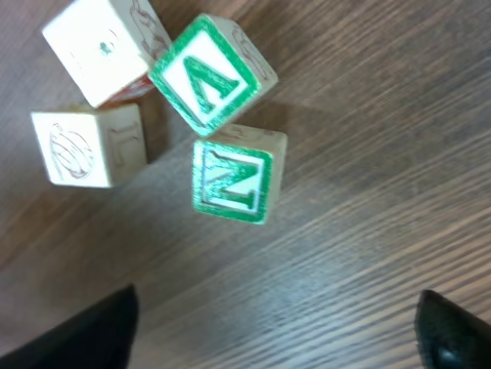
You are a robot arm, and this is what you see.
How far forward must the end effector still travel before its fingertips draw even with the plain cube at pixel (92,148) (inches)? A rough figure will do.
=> 2 in
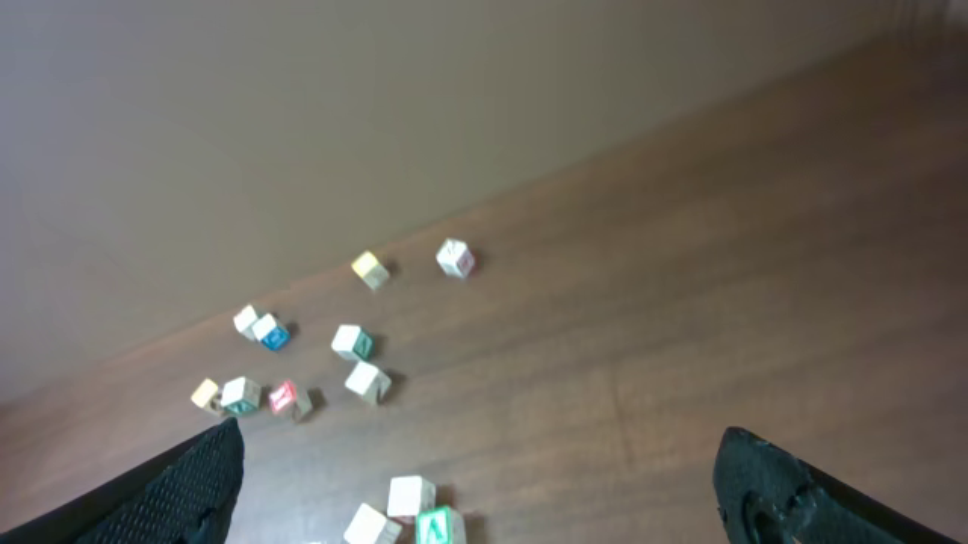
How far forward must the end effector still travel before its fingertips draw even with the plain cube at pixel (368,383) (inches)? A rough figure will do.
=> 13 in
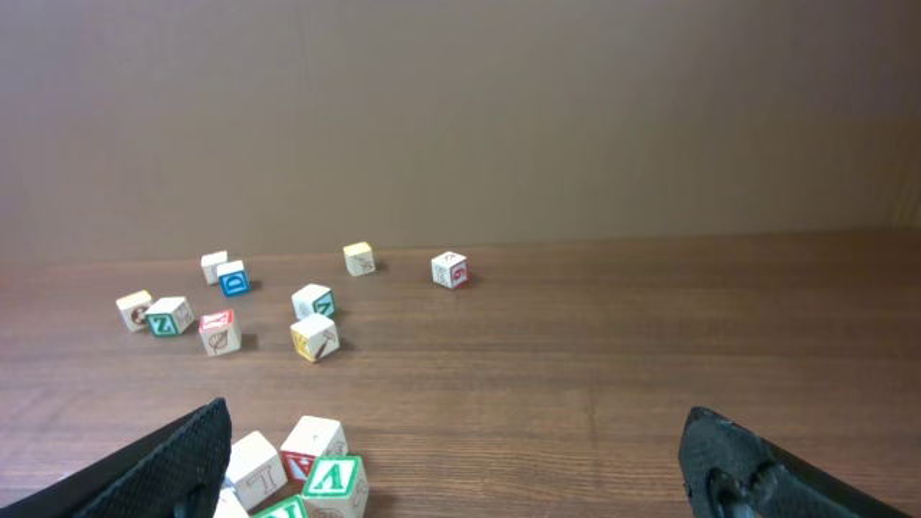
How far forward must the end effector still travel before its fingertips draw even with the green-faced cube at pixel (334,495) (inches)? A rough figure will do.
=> 4 in
